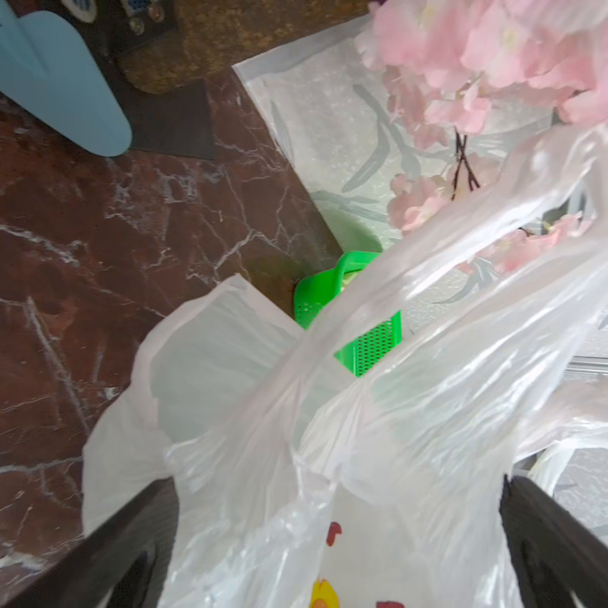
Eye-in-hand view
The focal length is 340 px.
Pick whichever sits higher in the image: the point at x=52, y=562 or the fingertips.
In the image, the fingertips appear higher than the point at x=52, y=562.
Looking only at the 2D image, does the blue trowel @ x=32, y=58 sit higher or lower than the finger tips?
The blue trowel @ x=32, y=58 is higher in the 2D image.
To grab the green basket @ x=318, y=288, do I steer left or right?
The answer is left.
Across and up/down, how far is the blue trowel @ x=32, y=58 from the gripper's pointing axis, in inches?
You'd move 8.3 inches left and 4.8 inches up.
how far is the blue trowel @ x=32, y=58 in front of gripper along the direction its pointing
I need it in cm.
Still 21.6 centimetres.
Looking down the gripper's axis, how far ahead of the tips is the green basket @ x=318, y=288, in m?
The green basket @ x=318, y=288: 0.375 metres.
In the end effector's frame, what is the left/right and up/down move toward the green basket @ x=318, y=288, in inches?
You'd move 1.1 inches left and 4.4 inches down.
